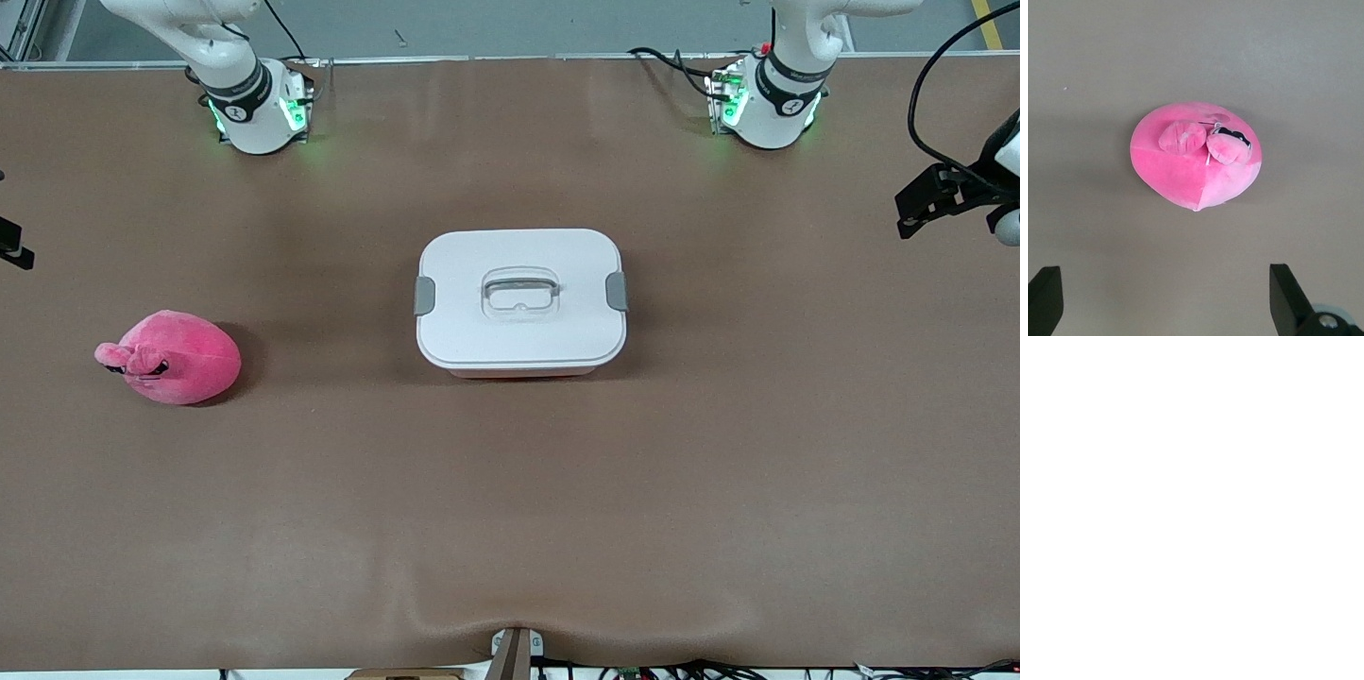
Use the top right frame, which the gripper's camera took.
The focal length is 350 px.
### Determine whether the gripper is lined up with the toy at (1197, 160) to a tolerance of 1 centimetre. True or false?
False

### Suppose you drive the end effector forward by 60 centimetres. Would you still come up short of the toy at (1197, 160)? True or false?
False

